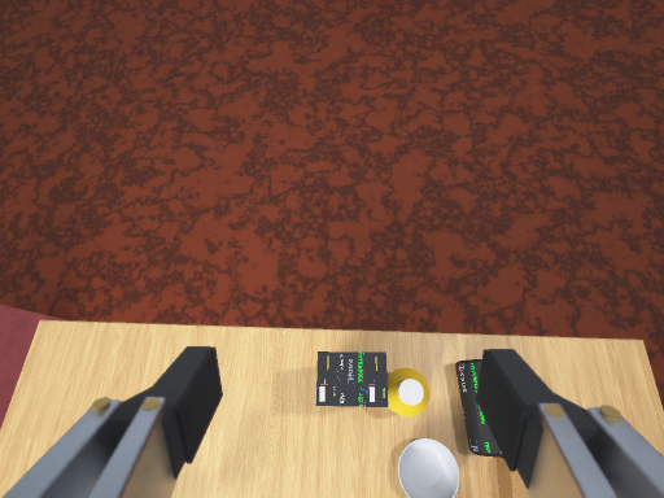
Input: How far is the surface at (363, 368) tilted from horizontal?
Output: 0 deg
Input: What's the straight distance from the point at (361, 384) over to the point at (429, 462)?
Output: 24.4 centimeters
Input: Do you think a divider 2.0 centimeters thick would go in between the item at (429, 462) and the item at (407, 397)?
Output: yes
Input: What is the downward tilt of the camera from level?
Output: 68 deg
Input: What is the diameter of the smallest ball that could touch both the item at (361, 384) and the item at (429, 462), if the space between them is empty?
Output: 6.8 centimeters
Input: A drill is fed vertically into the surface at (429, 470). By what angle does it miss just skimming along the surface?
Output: 90 deg
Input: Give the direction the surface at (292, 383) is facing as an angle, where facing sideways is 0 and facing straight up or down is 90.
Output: 90 deg
